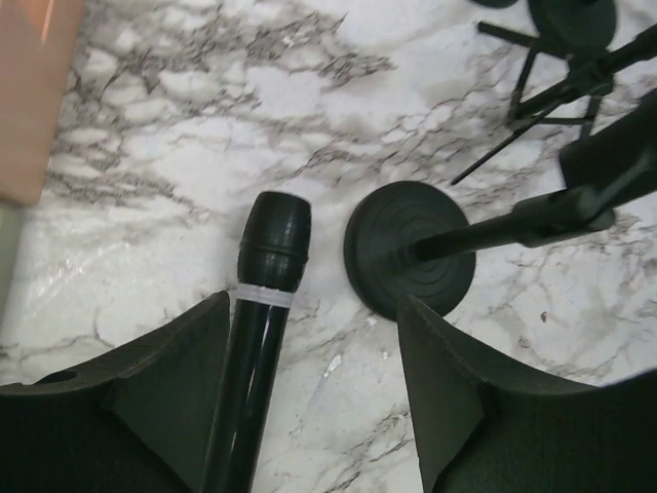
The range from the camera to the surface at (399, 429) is 307 millimeters.
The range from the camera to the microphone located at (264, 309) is 245 millimeters.
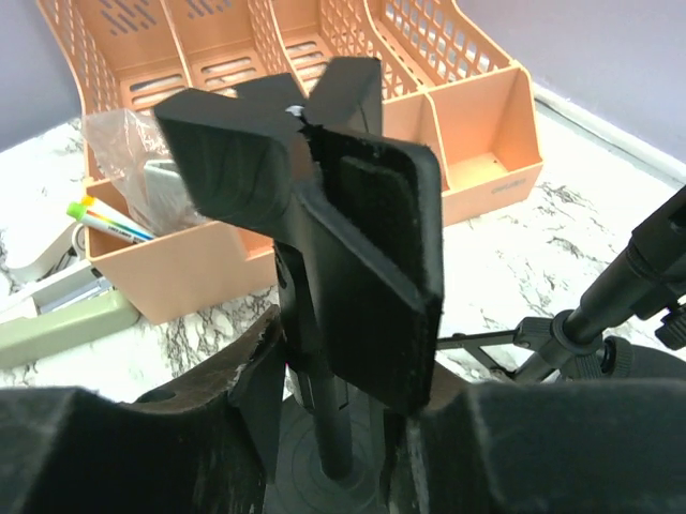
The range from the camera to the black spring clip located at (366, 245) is 67 millimeters.
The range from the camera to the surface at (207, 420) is 60 millimeters.
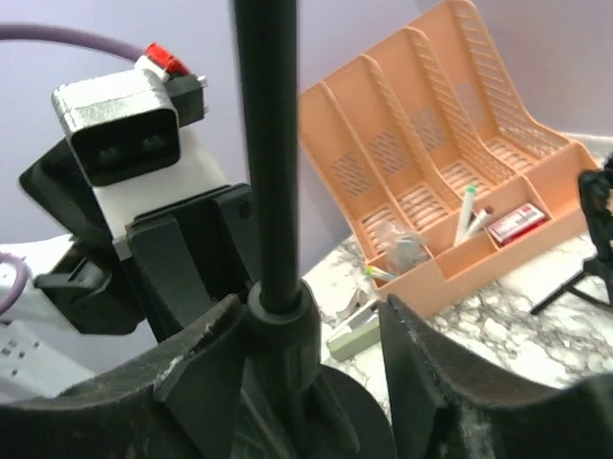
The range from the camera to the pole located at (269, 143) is 85 millimeters.
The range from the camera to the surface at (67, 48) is 664 millimeters.
